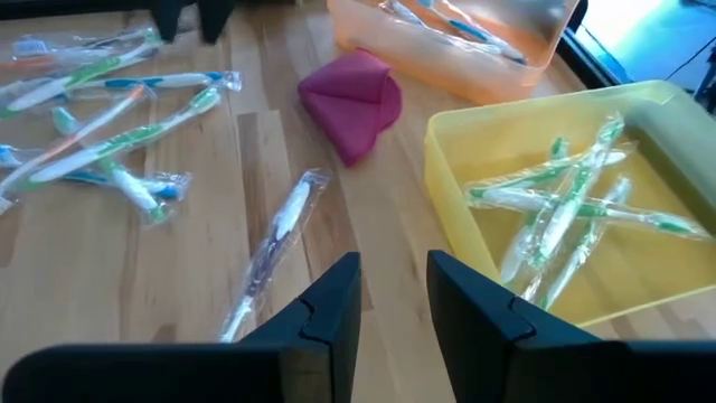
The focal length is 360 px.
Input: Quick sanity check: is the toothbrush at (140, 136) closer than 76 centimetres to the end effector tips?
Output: Yes.
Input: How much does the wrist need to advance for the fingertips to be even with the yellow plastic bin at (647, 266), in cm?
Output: 17.1 centimetres.
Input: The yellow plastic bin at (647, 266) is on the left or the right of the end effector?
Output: Right.
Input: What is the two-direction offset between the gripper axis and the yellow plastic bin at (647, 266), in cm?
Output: Right by 23.0 centimetres, down by 10.5 centimetres.
